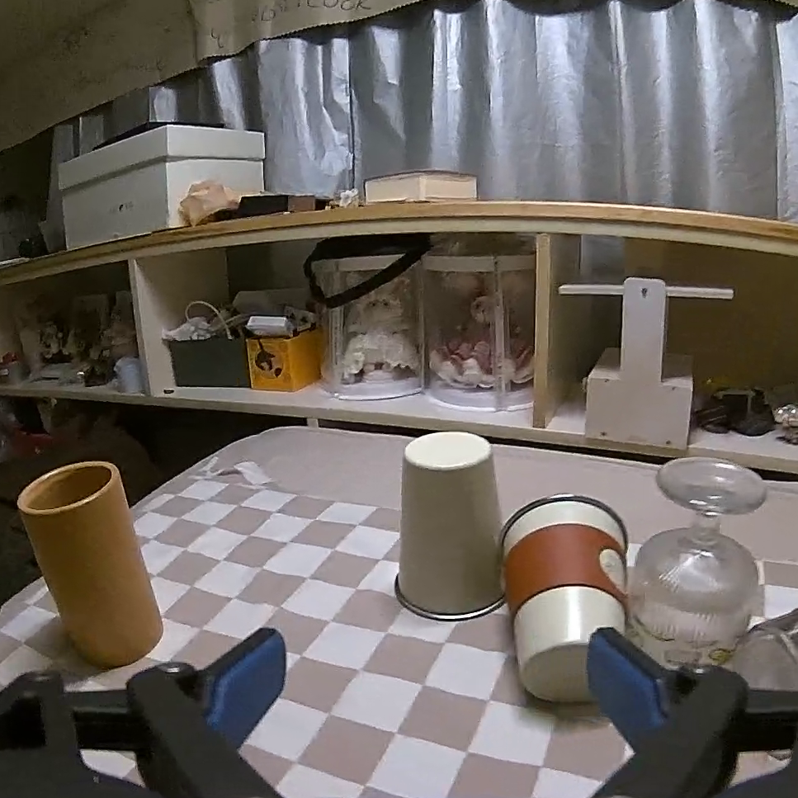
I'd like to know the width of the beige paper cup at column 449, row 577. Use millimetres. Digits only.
64
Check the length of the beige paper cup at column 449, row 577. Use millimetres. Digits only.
125
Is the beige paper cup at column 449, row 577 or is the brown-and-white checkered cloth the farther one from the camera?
beige paper cup
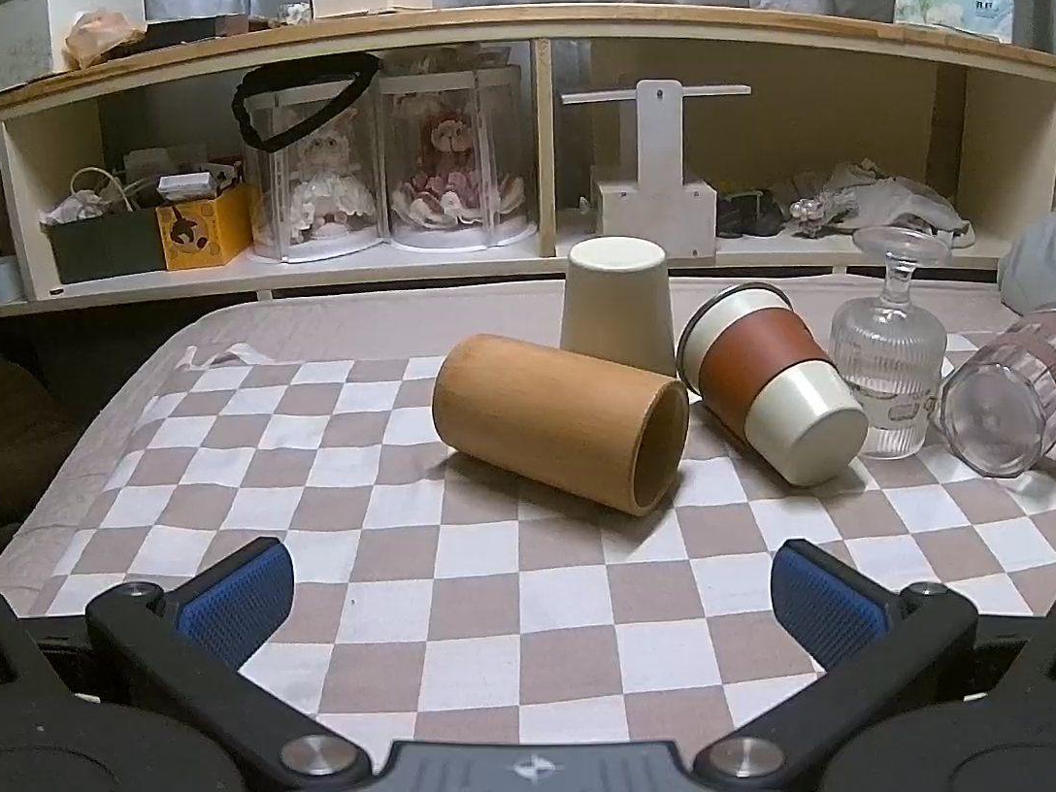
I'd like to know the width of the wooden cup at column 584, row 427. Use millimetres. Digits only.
68
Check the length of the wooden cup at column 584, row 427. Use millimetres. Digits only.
138
